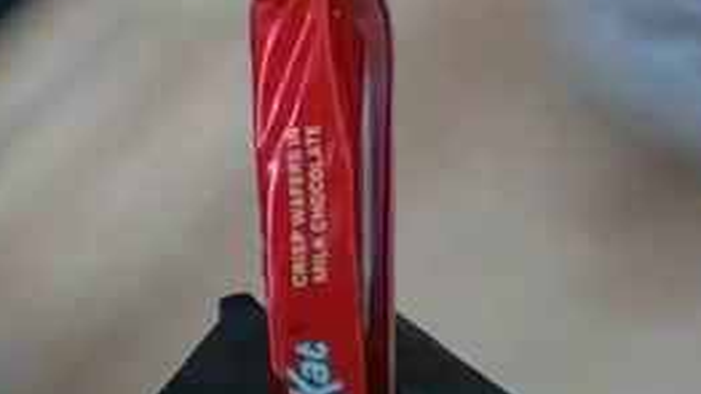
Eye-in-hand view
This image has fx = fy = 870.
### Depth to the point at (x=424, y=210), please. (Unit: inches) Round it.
Roughly 11 inches from the viewpoint.

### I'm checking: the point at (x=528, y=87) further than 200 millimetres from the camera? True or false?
true

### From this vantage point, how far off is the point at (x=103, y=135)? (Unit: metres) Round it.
The point at (x=103, y=135) sits about 0.32 metres away.

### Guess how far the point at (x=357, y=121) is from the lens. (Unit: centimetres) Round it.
7 centimetres, roughly.

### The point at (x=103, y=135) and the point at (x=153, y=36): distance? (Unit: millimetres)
I'd say 46 millimetres.

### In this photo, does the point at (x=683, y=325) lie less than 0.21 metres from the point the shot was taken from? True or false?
false

